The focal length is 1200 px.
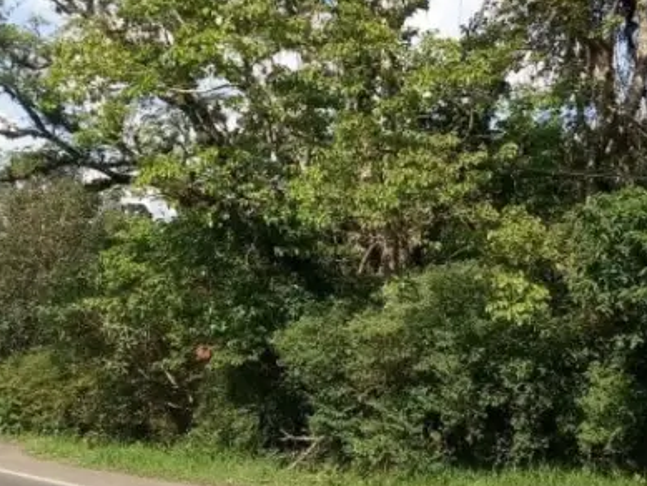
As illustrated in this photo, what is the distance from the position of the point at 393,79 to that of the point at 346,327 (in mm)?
3628

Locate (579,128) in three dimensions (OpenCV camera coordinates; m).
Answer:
(4.02, -1.79, 18.82)

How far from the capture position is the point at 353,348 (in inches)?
666

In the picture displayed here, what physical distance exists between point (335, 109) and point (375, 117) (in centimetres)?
174

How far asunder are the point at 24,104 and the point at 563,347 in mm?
14190

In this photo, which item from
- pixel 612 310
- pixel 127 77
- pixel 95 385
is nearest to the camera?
pixel 612 310

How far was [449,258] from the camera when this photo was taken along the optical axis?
17.7m

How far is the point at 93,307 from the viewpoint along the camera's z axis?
22.4m

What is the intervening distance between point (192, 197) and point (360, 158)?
3.93 m

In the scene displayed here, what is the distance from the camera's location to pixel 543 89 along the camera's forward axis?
18.0 m

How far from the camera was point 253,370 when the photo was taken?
65.3 feet

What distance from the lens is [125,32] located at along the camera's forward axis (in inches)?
766

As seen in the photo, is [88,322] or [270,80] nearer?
[270,80]

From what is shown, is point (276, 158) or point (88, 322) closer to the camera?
point (276, 158)

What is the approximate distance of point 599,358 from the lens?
15.1 metres

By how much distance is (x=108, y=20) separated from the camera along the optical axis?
20298 mm

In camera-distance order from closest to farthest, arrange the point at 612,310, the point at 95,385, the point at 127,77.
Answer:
the point at 612,310 → the point at 127,77 → the point at 95,385

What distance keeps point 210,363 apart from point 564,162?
733 centimetres

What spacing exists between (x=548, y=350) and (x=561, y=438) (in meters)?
1.19

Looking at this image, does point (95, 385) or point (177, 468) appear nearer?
point (177, 468)

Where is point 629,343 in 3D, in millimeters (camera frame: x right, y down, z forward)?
(3604, 1175, 14332)

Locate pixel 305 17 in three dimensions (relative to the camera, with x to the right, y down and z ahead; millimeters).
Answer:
(-281, -3447, 18163)

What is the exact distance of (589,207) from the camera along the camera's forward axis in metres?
14.1
